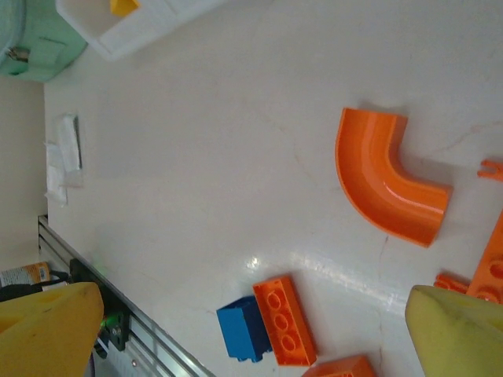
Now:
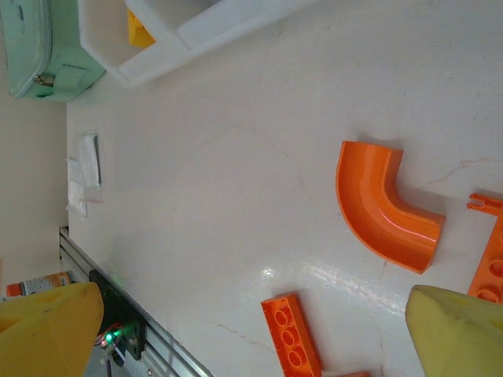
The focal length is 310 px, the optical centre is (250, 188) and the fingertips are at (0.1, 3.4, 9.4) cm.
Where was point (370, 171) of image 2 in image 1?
[373, 139]
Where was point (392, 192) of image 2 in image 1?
[396, 162]
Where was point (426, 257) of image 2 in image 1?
[432, 230]
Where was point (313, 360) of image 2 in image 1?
[307, 344]
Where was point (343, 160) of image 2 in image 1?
[344, 129]
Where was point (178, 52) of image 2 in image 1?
[164, 17]
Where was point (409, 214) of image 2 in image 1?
[414, 185]
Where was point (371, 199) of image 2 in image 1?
[373, 169]
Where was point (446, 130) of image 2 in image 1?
[455, 94]
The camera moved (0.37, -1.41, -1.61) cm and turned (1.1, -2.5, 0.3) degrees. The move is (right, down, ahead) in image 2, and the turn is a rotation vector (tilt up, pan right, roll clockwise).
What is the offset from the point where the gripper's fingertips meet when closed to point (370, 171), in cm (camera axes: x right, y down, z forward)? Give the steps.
Same point in image 1: (373, 139)
Lens distortion: small
Corrected for the turn = (373, 139) rotated by (-1.1, 2.5, -0.3) degrees = (388, 144)
Parallax in y = 144 - 171 = -27 px
Pixels from centre = 144 - 188 = -44 px
Depth = (focal length × move down - pixels from centre × move ahead) / parallax = (310 × (-1.41) - (-44) × (-1.61)) / (-27) = (-437.1 - 70.84) / (-27) = -507.94 / (-27) = 18.8 cm
Right of the camera = (x - centre x) × depth / focal length = (370 - 250) × 18.8 / 310 = 7.3 cm
Down from the camera = (y - centre y) × depth / focal length = (171 - 188) × 18.8 / 310 = -1.0 cm
From the fingertips = (right, down, depth) - fingertips = (7.3, -1.0, 18.8) - (0.1, 3.4, 9.4) = (7.2, -4.4, 9.4) cm
Is that point where the fingertips would close? no
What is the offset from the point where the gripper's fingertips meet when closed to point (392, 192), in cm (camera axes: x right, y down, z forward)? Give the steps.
Same point in image 1: (396, 162)
Lens distortion: small
Corrected for the turn = (396, 162) rotated by (-1.1, 2.5, -0.3) degrees = (413, 167)
Parallax in y = 167 - 192 = -25 px
Pixels from centre = 167 - 188 = -21 px
Depth = (focal length × move down - pixels from centre × move ahead) / parallax = (310 × (-1.41) - (-21) × (-1.61)) / (-25) = (-437.1 - 33.81) / (-25) = -470.91 / (-25) = 18.8 cm
Right of the camera = (x - centre x) × depth / focal length = (392 - 250) × 18.8 / 310 = 8.6 cm
Down from the camera = (y - centre y) × depth / focal length = (192 - 188) × 18.8 / 310 = 0.2 cm
From the fingertips = (right, down, depth) - fingertips = (8.6, 0.2, 18.8) - (0.1, 3.4, 9.4) = (8.5, -3.2, 9.4) cm
Is that point where the fingertips would close? no
